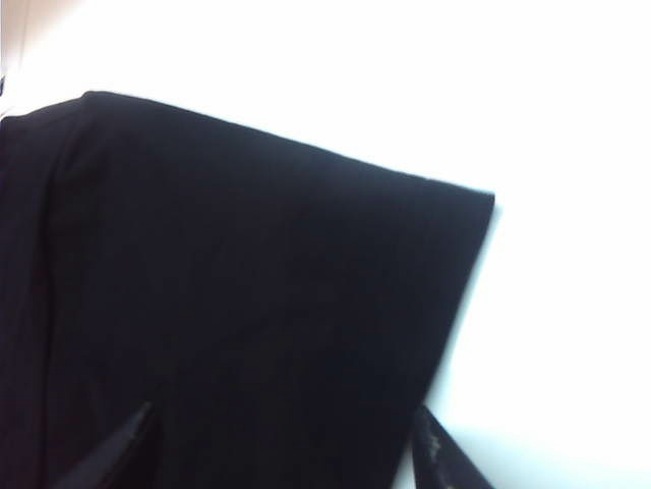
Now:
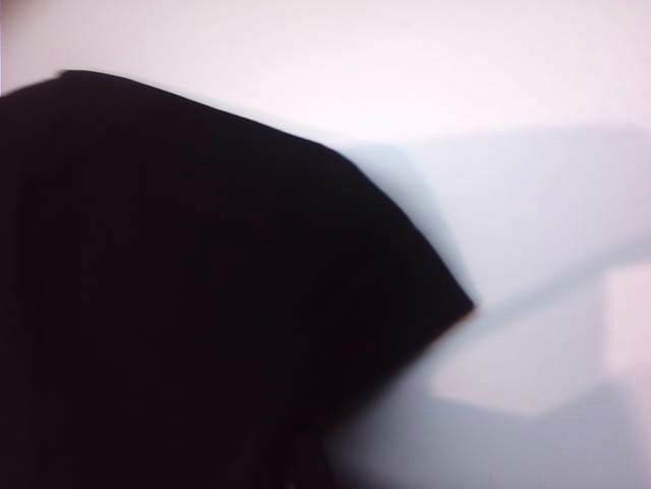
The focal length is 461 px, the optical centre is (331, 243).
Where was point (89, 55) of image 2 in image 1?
[102, 82]
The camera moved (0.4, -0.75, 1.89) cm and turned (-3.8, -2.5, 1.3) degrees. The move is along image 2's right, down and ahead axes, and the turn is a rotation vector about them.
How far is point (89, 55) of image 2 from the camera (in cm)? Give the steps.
Match in image 1: (102, 82)
Lens distortion: small
Corrected for the turn = (102, 82) rotated by (3.8, 2.5, -1.3) degrees = (117, 56)
Shift in x = 117 - 89 = 28 px
Pixels from centre = 117 - 331 = -214 px
Depth = (focal length * move right - pixels from centre * move ahead) / shift = (461 * 0.4 - (-214) * 1.89) / 28 = (184.4 - (-404.46)) / 28 = 588.86 / 28 = 21.0 cm
